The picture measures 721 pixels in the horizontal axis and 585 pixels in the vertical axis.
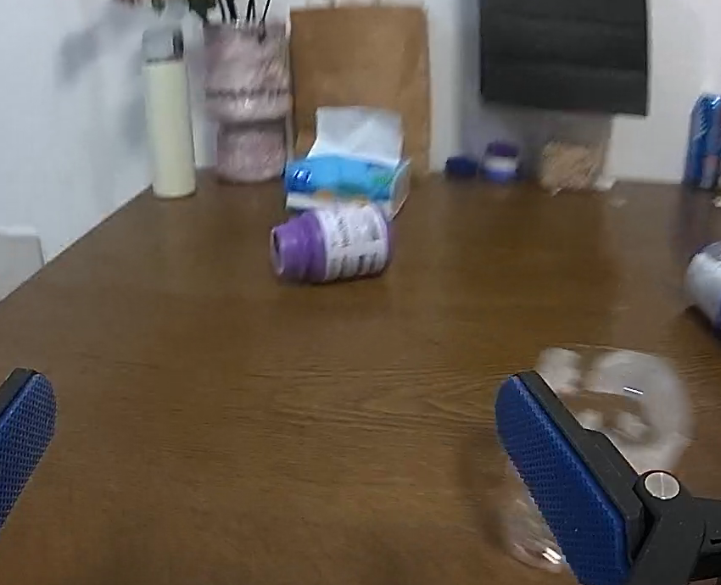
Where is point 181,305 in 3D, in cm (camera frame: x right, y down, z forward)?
(-14.7, 1.3, 41.7)

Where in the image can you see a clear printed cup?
(622, 425)

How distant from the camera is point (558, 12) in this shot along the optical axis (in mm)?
597

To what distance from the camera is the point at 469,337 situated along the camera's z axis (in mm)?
391

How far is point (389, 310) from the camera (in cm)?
42.3

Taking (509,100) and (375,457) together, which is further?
(509,100)

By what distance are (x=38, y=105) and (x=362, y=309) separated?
31.25 inches

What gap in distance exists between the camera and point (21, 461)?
0.08 m

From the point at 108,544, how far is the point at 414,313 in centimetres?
28.7

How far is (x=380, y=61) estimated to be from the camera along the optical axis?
27.69 inches

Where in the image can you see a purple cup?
(333,244)

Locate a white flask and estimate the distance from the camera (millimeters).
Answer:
(170,124), 633 millimeters

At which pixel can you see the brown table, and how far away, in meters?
[210, 412], 0.304 meters

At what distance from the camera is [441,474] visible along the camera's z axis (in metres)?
0.27

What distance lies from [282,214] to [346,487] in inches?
16.64

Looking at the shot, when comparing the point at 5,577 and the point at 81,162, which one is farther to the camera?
the point at 81,162

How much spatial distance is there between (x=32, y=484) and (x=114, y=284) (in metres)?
0.25

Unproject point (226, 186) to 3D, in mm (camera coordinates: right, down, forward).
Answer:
(-192, -151, 720)

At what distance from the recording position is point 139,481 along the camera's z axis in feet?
0.81

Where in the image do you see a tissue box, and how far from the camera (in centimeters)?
[350, 175], 59.7 centimeters

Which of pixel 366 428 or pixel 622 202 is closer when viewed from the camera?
pixel 366 428

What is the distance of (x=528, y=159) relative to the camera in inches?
31.87
